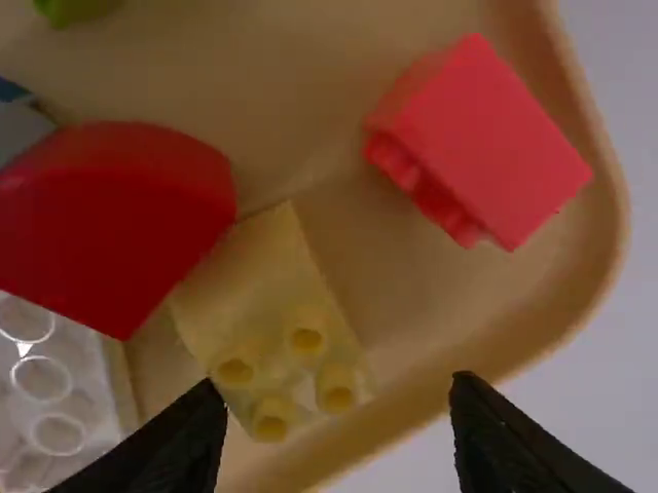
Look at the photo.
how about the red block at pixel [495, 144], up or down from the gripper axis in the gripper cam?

up

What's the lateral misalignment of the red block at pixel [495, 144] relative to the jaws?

right 2.5cm

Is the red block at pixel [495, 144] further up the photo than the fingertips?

yes

